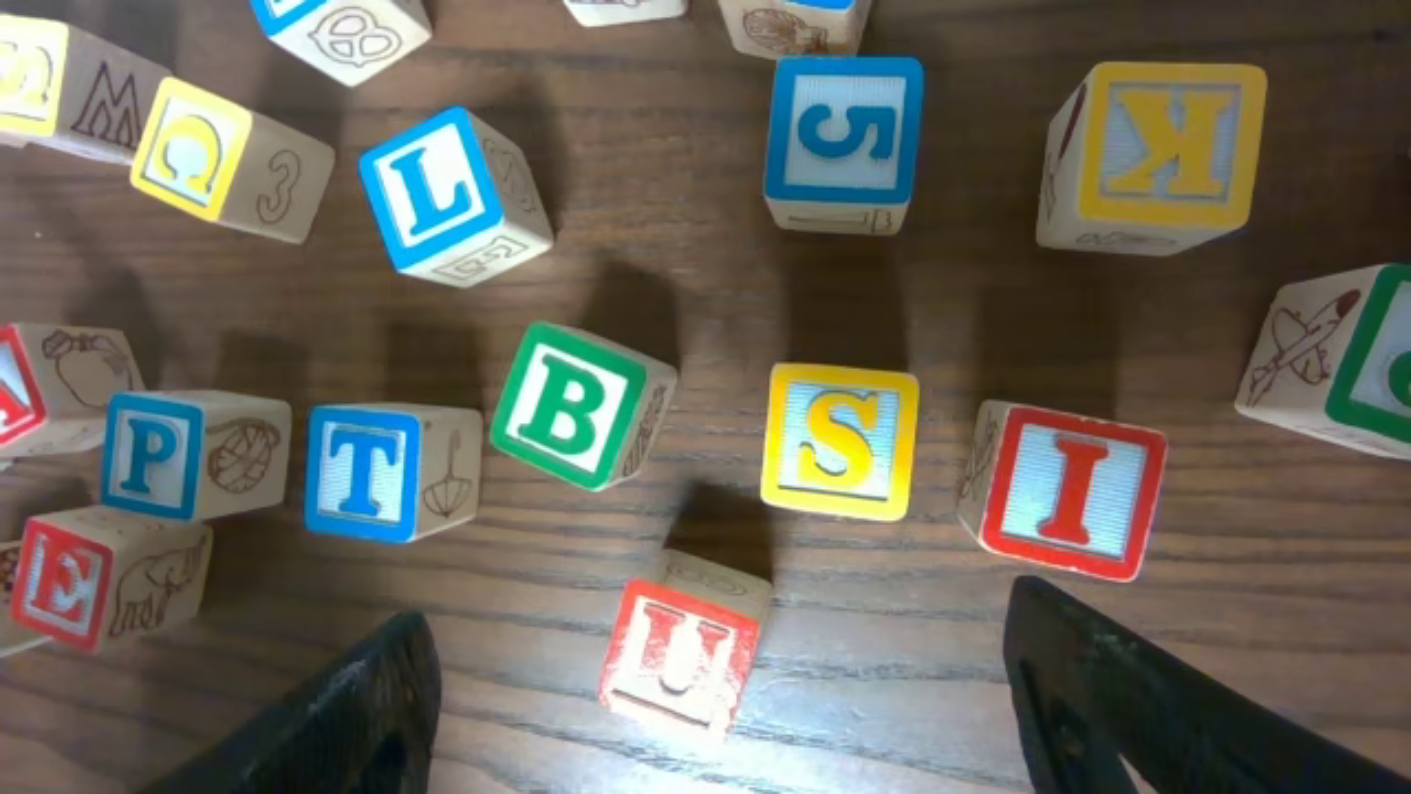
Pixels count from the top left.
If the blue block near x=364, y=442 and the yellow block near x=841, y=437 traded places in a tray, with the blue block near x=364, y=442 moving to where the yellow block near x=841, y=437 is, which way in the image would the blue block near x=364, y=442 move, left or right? Right.
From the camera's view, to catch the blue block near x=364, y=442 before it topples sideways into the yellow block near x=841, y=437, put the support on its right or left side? Right.
